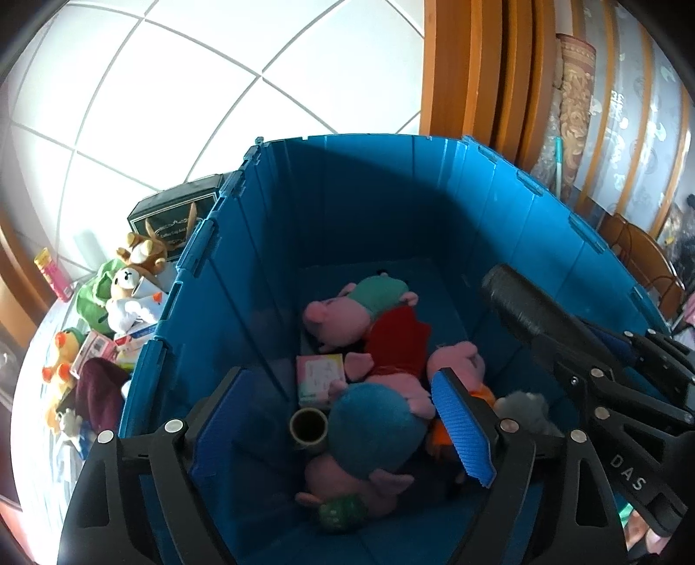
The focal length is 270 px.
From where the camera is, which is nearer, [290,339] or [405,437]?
[405,437]

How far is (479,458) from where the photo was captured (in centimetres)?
6.6

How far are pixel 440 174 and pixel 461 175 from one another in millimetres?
48

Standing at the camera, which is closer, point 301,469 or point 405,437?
point 405,437

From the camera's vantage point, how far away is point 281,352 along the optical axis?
0.333 m

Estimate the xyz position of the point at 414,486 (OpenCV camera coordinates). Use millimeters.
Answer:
(97, 261, 294)

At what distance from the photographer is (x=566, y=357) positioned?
3.89 inches

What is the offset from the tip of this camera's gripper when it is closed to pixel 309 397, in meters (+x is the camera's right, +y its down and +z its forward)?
(-0.046, 0.105, 0.221)

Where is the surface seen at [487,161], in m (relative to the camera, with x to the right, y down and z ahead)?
(0.238, -0.222, 0.357)

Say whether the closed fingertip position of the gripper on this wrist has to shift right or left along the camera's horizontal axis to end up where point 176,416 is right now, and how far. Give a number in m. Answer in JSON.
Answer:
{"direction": "left", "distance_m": 0.084}

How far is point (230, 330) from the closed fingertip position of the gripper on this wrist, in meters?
0.110

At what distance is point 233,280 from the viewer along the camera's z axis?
0.216 meters

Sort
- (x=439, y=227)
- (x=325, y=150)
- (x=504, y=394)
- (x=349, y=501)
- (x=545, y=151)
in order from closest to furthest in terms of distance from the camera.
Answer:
1. (x=349, y=501)
2. (x=504, y=394)
3. (x=325, y=150)
4. (x=439, y=227)
5. (x=545, y=151)

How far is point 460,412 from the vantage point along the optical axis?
0.084m

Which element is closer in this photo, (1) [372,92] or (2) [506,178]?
(2) [506,178]

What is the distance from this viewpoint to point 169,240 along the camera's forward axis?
594 millimetres

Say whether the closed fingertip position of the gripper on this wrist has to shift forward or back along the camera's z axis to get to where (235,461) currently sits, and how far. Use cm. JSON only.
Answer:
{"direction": "forward", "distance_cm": 2.1}

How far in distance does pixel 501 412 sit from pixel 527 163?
35.63 inches

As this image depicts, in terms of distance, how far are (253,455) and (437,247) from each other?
0.546 metres

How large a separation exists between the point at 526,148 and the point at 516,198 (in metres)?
0.640

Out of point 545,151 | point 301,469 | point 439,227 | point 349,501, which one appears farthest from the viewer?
point 545,151

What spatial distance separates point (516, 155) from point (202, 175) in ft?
3.361

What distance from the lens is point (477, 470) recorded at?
6.5cm

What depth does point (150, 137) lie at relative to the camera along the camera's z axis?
0.483 meters

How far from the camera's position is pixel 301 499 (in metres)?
0.239

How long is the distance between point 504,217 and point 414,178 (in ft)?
0.673

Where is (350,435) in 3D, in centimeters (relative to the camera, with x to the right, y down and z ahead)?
(0.7, 14.0, 24.4)
